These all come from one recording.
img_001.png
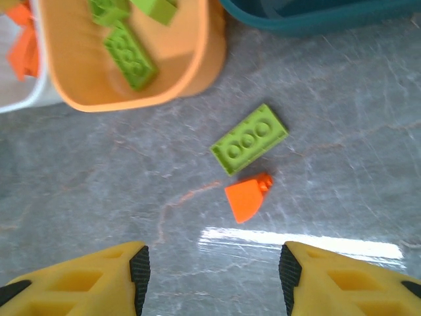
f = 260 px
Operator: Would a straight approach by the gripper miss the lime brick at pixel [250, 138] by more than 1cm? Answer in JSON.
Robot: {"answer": true}
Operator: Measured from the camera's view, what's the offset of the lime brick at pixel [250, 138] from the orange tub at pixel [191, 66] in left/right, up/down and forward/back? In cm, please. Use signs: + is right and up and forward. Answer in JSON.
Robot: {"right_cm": 4.7, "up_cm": -4.6, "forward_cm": 4.7}
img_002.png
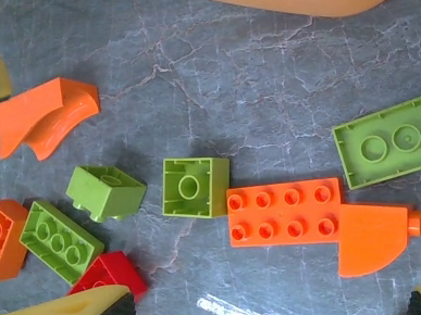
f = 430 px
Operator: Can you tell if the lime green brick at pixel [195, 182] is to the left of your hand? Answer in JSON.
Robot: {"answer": true}
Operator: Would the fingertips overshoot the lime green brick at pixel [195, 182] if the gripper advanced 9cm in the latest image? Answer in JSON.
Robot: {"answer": false}
